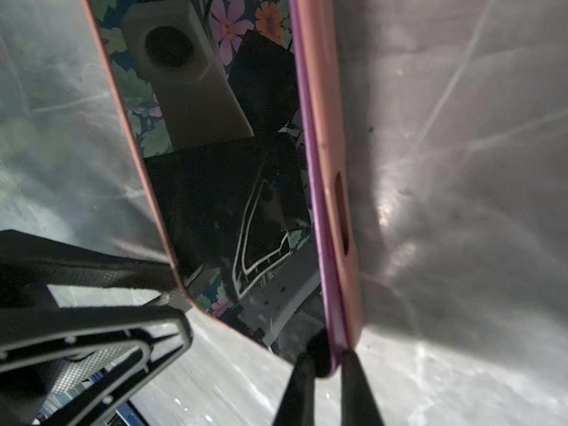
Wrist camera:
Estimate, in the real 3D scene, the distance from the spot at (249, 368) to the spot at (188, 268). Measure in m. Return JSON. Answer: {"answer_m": 0.067}
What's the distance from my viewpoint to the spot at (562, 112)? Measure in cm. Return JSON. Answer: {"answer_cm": 5.0}
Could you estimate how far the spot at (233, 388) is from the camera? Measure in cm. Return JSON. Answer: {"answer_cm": 17.4}
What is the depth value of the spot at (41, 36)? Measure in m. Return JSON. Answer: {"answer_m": 0.128}
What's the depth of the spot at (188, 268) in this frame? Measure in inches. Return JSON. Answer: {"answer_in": 4.4}
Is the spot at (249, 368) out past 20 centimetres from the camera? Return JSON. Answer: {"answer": false}
